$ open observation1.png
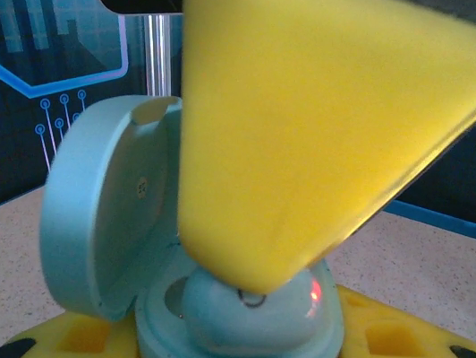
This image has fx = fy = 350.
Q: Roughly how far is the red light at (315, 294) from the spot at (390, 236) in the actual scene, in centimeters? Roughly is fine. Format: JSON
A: {"estimate_cm": 52}
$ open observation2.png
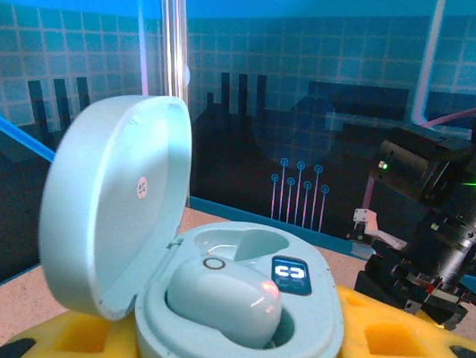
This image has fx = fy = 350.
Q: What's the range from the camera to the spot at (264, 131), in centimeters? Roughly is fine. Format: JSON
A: {"estimate_cm": 73}
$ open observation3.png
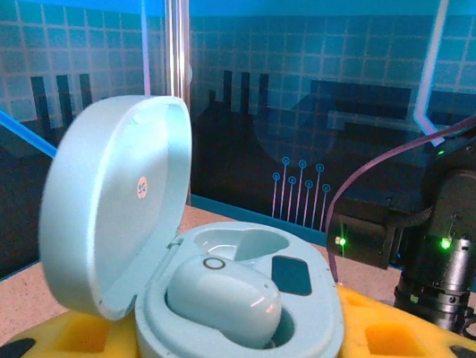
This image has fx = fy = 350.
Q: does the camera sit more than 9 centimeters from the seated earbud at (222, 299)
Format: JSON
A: {"estimate": false}
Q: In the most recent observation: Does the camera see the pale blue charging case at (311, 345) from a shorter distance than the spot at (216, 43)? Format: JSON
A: {"estimate": true}
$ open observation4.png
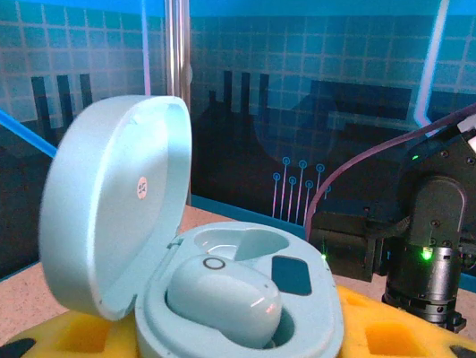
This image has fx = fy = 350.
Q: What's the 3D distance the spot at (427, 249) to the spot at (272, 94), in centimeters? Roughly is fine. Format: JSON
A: {"estimate_cm": 49}
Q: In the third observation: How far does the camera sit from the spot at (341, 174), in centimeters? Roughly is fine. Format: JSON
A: {"estimate_cm": 67}
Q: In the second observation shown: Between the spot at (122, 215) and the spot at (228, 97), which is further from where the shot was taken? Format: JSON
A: {"estimate": "spot at (228, 97)"}
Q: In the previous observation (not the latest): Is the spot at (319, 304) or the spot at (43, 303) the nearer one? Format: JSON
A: {"estimate": "spot at (319, 304)"}
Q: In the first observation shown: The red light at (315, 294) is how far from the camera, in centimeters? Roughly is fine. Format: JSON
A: {"estimate_cm": 5}
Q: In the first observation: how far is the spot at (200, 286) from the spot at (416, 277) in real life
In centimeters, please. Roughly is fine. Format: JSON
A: {"estimate_cm": 48}
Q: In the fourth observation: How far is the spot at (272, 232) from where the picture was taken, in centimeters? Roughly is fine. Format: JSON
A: {"estimate_cm": 9}
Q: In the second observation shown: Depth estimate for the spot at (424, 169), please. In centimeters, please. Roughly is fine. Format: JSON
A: {"estimate_cm": 34}
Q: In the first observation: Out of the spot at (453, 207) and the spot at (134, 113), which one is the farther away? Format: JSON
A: {"estimate": "spot at (453, 207)"}
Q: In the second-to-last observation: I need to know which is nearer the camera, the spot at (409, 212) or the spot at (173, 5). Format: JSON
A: {"estimate": "spot at (409, 212)"}
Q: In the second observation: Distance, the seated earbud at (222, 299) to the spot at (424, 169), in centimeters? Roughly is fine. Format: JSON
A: {"estimate_cm": 34}
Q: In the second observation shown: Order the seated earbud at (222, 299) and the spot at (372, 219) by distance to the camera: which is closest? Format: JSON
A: {"estimate": "seated earbud at (222, 299)"}
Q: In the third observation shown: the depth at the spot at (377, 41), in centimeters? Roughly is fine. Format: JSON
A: {"estimate_cm": 57}
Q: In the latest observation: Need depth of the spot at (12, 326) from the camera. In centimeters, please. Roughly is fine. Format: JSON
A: {"estimate_cm": 45}
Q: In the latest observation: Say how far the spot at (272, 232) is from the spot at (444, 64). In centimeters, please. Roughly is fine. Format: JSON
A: {"estimate_cm": 57}
